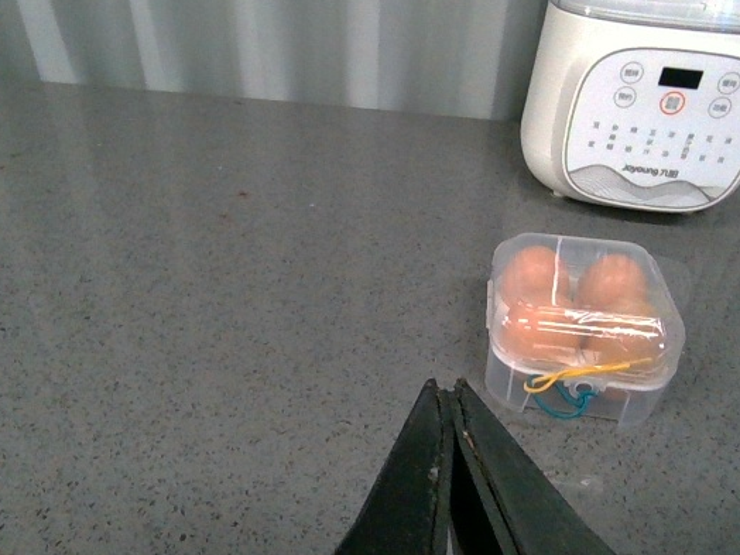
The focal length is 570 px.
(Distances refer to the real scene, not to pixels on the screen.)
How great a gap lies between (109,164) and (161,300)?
0.852ft

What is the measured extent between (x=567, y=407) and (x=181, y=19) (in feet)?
2.269

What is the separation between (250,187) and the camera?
1.801 feet

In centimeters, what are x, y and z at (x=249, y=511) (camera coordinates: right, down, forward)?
(-5.6, 10.8, 26.0)

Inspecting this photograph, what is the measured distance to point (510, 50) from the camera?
703 millimetres

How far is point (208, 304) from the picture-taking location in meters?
0.390

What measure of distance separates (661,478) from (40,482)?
1.008 feet

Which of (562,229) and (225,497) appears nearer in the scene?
(225,497)

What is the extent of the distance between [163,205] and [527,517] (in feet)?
1.635

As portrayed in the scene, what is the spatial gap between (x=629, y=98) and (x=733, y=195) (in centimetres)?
22.1

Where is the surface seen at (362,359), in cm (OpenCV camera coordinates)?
(-0.5, 5.1, 34.9)

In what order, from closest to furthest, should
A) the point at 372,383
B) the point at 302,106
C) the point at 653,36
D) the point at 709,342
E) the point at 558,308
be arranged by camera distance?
the point at 558,308 < the point at 372,383 < the point at 709,342 < the point at 653,36 < the point at 302,106

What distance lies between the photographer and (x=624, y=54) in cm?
43.7

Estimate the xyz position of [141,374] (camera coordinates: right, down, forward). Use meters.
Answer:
(-0.133, 0.057, 0.332)

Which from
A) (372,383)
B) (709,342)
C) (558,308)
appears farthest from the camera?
(709,342)

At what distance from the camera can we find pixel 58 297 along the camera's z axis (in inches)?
15.44

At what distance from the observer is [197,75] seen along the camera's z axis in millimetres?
782

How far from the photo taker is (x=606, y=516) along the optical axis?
0.263 m

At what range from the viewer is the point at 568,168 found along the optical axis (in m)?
0.495

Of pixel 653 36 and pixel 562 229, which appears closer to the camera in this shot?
pixel 653 36

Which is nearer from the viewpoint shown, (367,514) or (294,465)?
(367,514)

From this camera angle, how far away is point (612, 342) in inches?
11.30

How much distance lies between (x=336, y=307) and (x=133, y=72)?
59.0 centimetres
